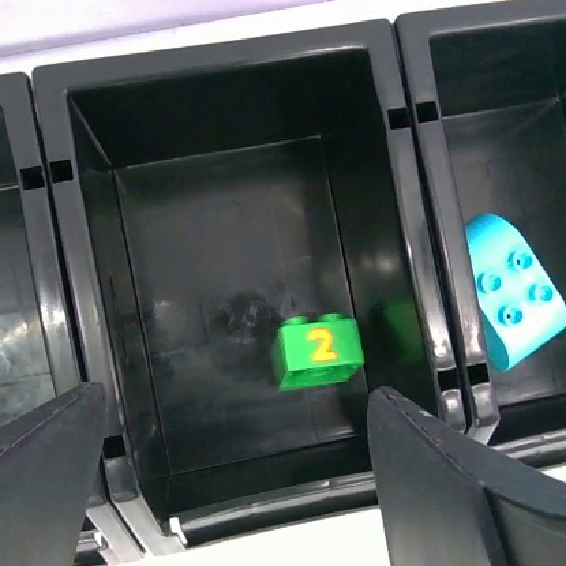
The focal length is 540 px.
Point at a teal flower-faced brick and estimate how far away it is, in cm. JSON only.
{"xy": [523, 307], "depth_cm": 20.7}
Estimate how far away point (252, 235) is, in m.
0.24
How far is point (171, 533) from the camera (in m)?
0.20
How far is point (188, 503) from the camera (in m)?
0.20
